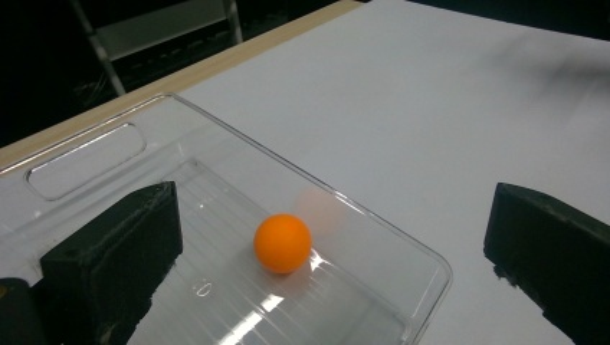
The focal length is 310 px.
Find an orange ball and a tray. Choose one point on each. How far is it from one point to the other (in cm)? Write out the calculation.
Orange ball: at (282, 237), depth ≈ 20.7 cm
Tray: at (361, 298), depth ≈ 21.8 cm
Gap across the image ≈ 7.0 cm
Depth gap = 21.8 - 20.7 = 1.1 cm
Total distance = √(gap across the image² + depth gap²) = √(7.0² + 1.1²) = 7.1 cm
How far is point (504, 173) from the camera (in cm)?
29.6
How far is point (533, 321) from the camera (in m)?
0.204
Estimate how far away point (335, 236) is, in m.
0.254
